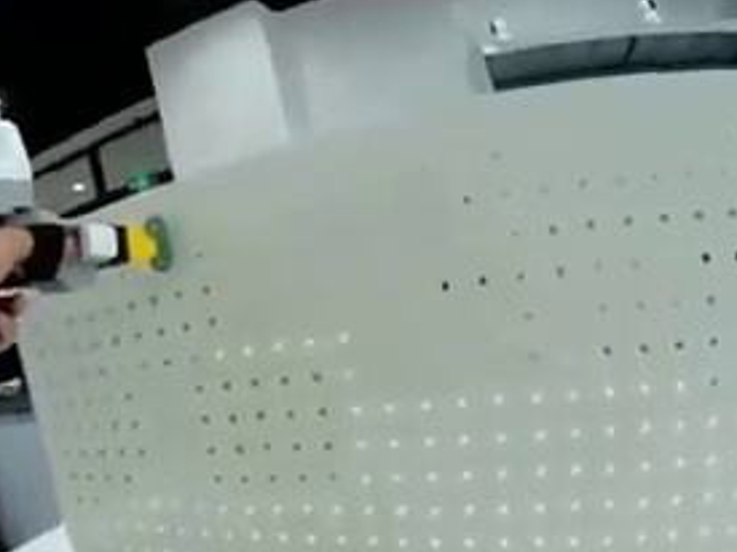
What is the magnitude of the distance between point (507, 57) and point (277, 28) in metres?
1.355

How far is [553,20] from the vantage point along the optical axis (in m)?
2.601

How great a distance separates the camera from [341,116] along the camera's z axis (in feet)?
9.595

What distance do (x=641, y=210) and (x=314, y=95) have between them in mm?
2814

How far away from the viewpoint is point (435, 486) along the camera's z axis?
1.251 feet

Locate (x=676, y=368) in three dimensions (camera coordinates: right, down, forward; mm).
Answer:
(206, 45, 331)

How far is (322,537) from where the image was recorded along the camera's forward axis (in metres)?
0.409

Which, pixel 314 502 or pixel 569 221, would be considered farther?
pixel 314 502

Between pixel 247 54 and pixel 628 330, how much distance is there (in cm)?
277.6

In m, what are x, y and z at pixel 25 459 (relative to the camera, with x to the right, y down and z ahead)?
(-1.434, 0.750, 1.979)

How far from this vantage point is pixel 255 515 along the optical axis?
1.398 ft

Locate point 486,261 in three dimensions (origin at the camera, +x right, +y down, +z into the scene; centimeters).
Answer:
(7.7, -1.2, 36.5)

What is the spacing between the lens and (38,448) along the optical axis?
1.972 meters

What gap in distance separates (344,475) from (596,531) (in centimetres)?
19.4

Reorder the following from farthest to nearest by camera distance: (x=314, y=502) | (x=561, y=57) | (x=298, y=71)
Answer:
(x=298, y=71) → (x=561, y=57) → (x=314, y=502)

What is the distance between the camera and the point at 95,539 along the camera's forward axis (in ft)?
1.592

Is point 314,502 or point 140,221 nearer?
point 314,502

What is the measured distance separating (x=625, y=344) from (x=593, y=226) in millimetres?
75

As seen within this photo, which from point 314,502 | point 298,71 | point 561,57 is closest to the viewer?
point 314,502

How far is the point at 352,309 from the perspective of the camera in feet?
1.288

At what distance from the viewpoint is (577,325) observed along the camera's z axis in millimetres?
350

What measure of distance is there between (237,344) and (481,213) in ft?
0.673
